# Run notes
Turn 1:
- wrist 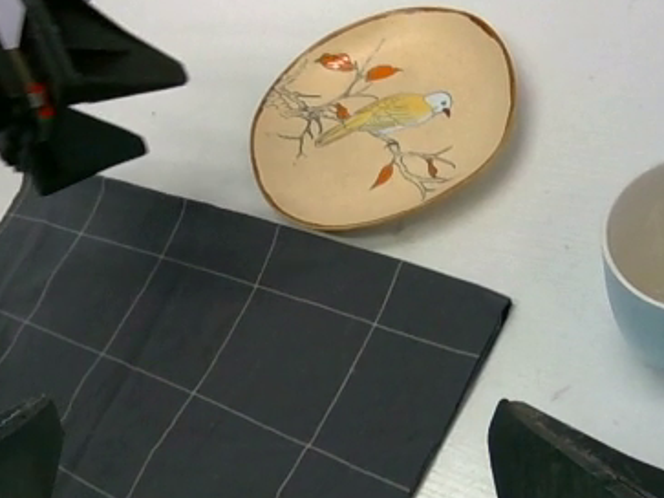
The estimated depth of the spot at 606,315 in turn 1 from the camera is 419 millimetres.
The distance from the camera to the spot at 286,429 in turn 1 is 449 millimetres.
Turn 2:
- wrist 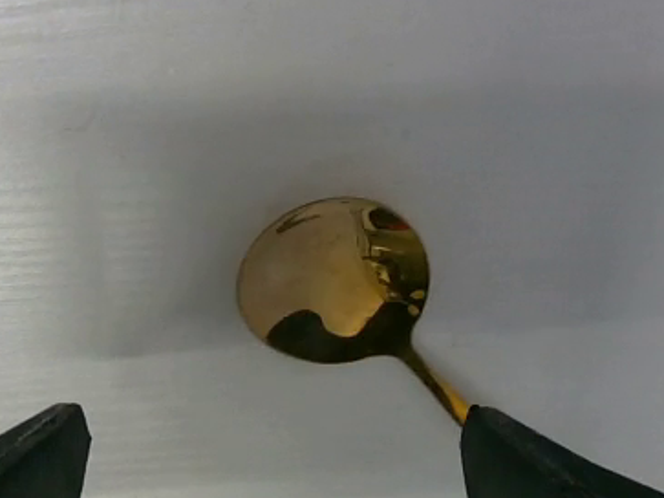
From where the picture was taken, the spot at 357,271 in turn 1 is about 486 millimetres away.
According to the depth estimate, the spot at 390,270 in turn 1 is 477 millimetres from the camera.
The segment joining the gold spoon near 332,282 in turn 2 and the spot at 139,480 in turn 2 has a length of 71 millimetres.
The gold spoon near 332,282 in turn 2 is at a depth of 159 millimetres.
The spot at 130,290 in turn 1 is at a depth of 557 millimetres.
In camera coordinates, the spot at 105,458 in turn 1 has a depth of 478 millimetres.
